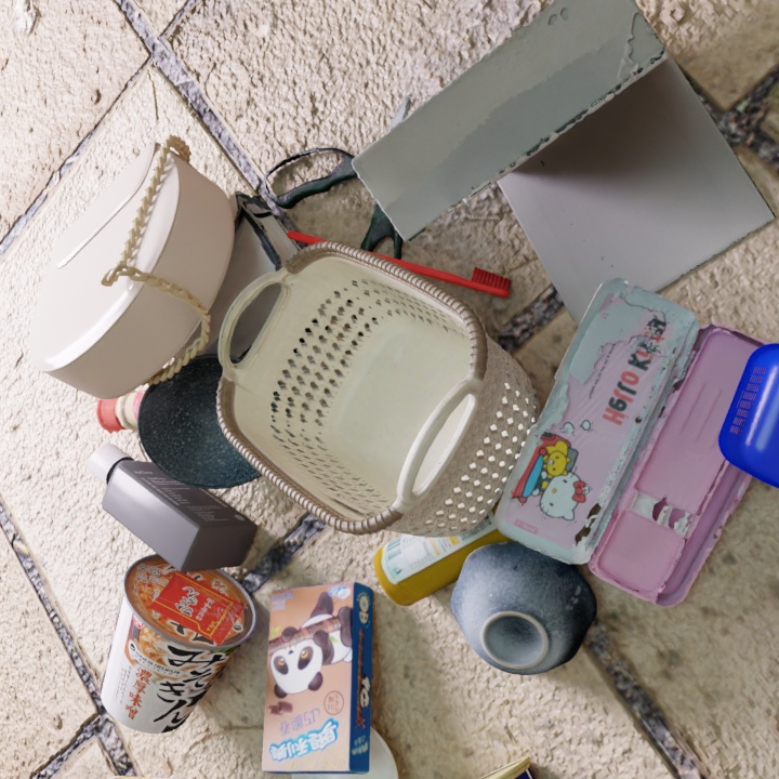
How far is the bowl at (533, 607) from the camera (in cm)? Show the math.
Opposite edges: (455, 584), (585, 637)
Physical size ≈ 10.4 cm
Size in the image = √((585 − 455)² + (637 − 584)²) = 140 px
Focal length ≈ 990 px
Depth = focal length × physical size / size in the image = 990 × 10.4 / 140 = 73.5 cm
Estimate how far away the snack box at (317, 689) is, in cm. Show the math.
Opposite edges: (320, 585), (316, 773)
Physical size ≈ 15.7 cm
Size in the image = √((320 − 316)² + (773 − 585)²) = 188 px
Depth = focal length × physical size / size in the image = 990 × 15.7 / 188 = 82.7 cm
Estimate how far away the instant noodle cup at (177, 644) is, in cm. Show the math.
Opposite edges: (194, 571), (160, 733)
Physical size ≈ 14.9 cm
Size in the image = √((194 − 160)² + (733 − 571)²) = 166 px
Depth = focal length × physical size / size in the image = 990 × 14.9 / 166 = 88.9 cm
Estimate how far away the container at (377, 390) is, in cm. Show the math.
Opposite edges: (216, 396), (538, 398)
Physical size ≈ 24.3 cm
Size in the image = √((538 − 216)² + (398 − 396)²) = 322 px
Depth = focal length × physical size / size in the image = 990 × 24.3 / 322 = 74.7 cm
